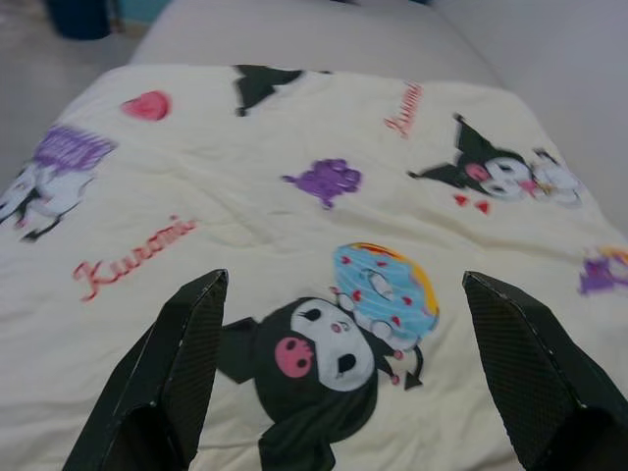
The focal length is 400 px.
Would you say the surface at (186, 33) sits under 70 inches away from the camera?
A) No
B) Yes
B
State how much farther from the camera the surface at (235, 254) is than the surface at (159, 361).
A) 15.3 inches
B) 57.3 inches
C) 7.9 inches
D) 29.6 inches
A
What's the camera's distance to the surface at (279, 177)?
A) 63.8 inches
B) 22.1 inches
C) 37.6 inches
B
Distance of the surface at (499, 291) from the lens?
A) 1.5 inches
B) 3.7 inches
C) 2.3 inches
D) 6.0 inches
B
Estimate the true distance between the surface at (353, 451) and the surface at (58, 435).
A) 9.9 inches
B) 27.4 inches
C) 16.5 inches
A
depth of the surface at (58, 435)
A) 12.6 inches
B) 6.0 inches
A
